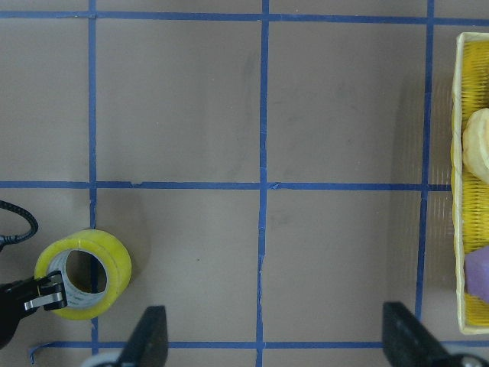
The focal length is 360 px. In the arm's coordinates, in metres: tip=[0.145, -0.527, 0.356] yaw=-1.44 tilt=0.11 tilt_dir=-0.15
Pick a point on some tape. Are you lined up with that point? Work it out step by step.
Tape: pixel (85, 306)
Where the gripper would land: (249, 224)
Offset right in the picture ~ -0.222 m
Offset up in the picture ~ -0.101 m
Picture right, in the arm's axes = (cos(yaw), sin(yaw)) = (cos(-1.44), sin(-1.44)) = (0.130, -0.991)
Picture up, in the arm's axes = (-sin(yaw), cos(yaw)) = (0.991, 0.130)
Move = offset right * picture right + offset up * picture up = -0.222 * (0.130, -0.991) + (-0.101) * (0.991, 0.130) = (-0.129, 0.207) m
Goal = tip + move = (0.145, -0.527) + (-0.129, 0.207) = (0.016, -0.320) m
Length of the move = sqrt((-0.129)**2 + 0.207**2) = 0.244 m
Lined up (within 0.02 m)? 0.244 >= 0.02, so no
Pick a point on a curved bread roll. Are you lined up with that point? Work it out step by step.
Curved bread roll: pixel (476, 134)
Where the gripper would land: (249, 224)
Offset right in the picture ~ 0.300 m
Offset up in the picture ~ 0.119 m
Picture right, in the arm's axes = (cos(yaw), sin(yaw)) = (cos(-1.44), sin(-1.44)) = (0.130, -0.991)
Picture up, in the arm's axes = (-sin(yaw), cos(yaw)) = (0.991, 0.130)
Move = offset right * picture right + offset up * picture up = 0.300 * (0.130, -0.991) + 0.119 * (0.991, 0.130) = (0.157, -0.282) m
Goal = tip + move = (0.145, -0.527) + (0.157, -0.282) = (0.302, -0.809) m
Length of the move = sqrt(0.157**2 + (-0.282)**2) = 0.323 m
Lined up (within 0.02 m)? 0.323 >= 0.02, so no
